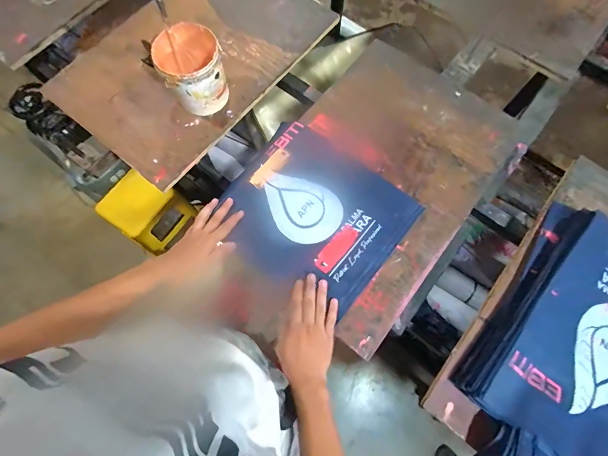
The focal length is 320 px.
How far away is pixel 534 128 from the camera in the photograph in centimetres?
80.5

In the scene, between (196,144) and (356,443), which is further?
(356,443)

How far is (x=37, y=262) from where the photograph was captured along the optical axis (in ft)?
5.651

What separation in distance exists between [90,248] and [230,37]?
59.87 inches

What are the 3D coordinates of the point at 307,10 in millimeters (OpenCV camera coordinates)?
(9, -568, 836)

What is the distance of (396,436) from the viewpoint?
1254mm

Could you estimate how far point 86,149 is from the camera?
704 mm

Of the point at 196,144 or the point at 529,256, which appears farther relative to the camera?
the point at 196,144

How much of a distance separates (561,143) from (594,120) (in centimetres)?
15.0

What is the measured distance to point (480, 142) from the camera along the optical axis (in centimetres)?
67.4

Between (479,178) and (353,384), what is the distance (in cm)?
99.7

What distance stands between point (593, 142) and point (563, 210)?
1.268 meters

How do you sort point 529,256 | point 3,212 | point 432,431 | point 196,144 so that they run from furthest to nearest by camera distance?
point 3,212
point 432,431
point 196,144
point 529,256

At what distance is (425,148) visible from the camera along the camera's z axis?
669 mm

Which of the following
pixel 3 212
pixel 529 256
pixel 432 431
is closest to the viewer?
pixel 529 256

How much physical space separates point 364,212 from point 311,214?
0.342 feet

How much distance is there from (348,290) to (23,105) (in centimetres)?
164.9

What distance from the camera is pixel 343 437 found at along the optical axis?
4.162 feet

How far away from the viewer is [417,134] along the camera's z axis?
0.679m

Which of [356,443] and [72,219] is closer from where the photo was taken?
[356,443]

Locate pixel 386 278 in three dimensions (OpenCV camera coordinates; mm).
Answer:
(151, 93, 587)

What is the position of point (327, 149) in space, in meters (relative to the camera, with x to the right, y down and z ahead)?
(0.051, -0.167, 0.682)

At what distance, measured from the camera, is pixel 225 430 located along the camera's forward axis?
34.3cm
